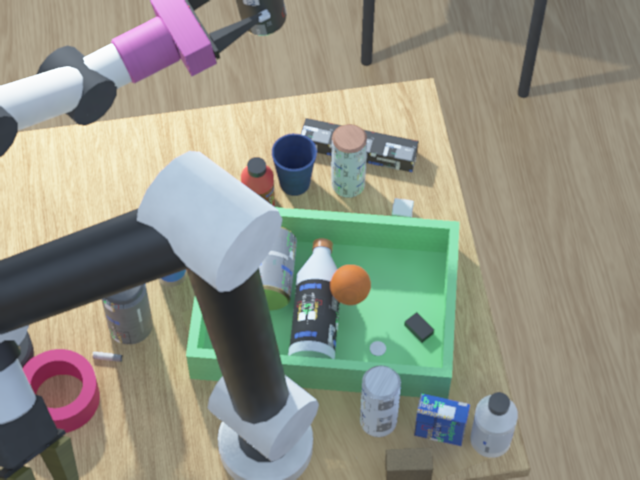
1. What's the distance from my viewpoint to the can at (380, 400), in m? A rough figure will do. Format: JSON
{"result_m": 2.1}
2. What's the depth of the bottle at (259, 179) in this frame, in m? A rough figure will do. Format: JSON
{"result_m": 2.4}
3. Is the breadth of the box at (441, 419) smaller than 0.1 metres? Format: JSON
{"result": true}
